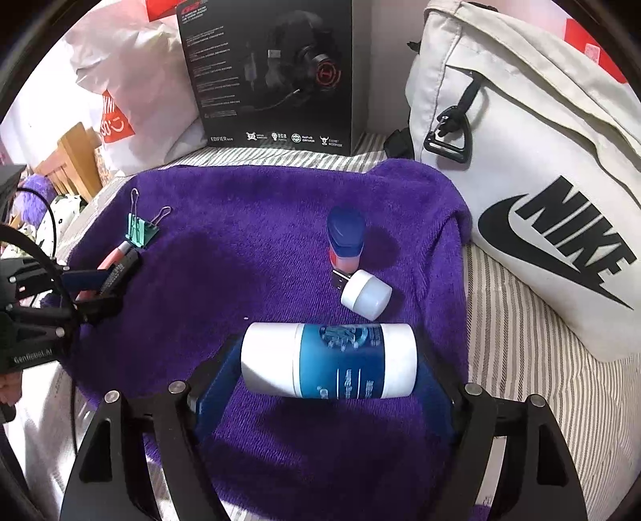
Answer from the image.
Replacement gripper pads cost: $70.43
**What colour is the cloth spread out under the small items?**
Purple

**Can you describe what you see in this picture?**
My gripper's jaws are around a white bottle with a blue label on a purple towel, with a binder clip and other small items nearby, and a white Nike bag and a black headset box behind.

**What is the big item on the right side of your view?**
A white Nike bag

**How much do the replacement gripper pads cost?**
The replacement gripper pads cost $70.43.

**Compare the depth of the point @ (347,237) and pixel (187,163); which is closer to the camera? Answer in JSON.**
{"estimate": "point @ (347,237)"}

